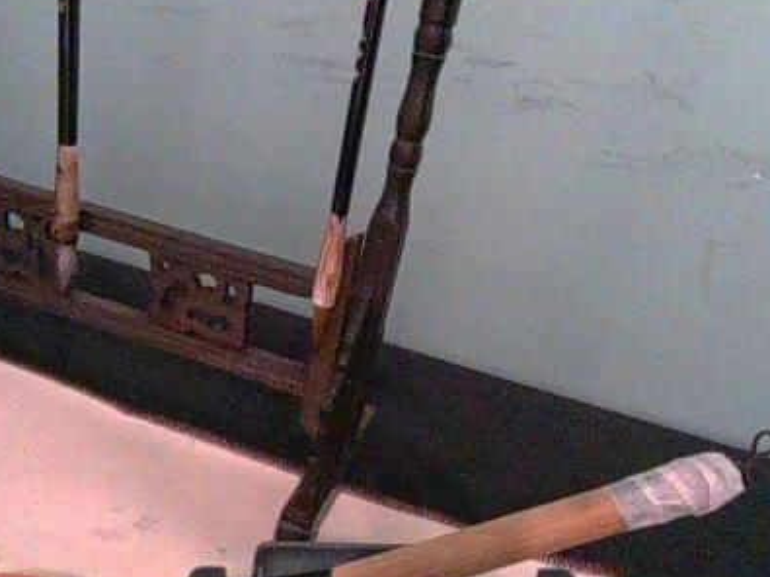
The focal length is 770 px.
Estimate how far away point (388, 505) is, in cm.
35.9
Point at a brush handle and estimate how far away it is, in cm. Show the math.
Position in the image: (687, 486)
Opposite edges: (530, 508), (543, 555)
Size in the image = √((543 - 530)² + (555 - 508)²) = 49 px
Actual size ≈ 1.3 cm
Depth = focal length × actual size / size in the image = 770 × 1.3 / 49 = 20.4 cm
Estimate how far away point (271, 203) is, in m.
0.493
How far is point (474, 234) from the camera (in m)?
0.459
